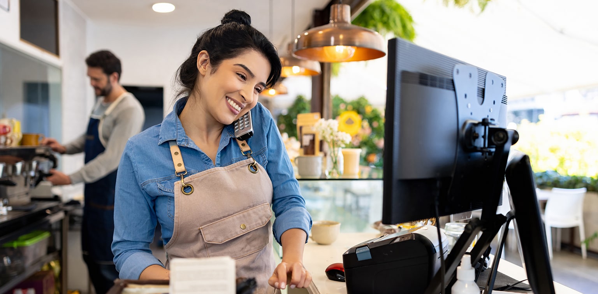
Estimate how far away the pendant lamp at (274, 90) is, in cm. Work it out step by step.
Edge pixels: (260, 93), (287, 88)
Physical size ≈ 30.2 cm
Apparent size = √((287 − 260)² + (93 − 88)²) = 27 px
Focal length ≈ 420 px
Distance = focal length × physical size ÷ apparent size = 420 × 30.2 ÷ 27 = 469.8 cm
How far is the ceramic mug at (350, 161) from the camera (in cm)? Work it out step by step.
Edge pixels: (351, 148), (351, 177)
Physical size ≈ 18.3 cm
Apparent size = 177 − 148 = 29 px
Distance = focal length × physical size ÷ apparent size = 420 × 18.3 ÷ 29 = 265.0 cm
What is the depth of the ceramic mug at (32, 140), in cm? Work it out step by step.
Edge pixels: (22, 136), (45, 137)
Physical size ≈ 14.9 cm
Apparent size = √((45 − 22)² + (137 − 136)²) = 23 px
Distance = focal length × physical size ÷ apparent size = 420 × 14.9 ÷ 23 = 272.1 cm
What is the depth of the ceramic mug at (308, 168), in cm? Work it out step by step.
Edge pixels: (294, 162), (322, 162)
Physical size ≈ 15.3 cm
Apparent size = 322 − 294 = 28 px
Distance = focal length × physical size ÷ apparent size = 420 × 15.3 ÷ 28 = 229.5 cm
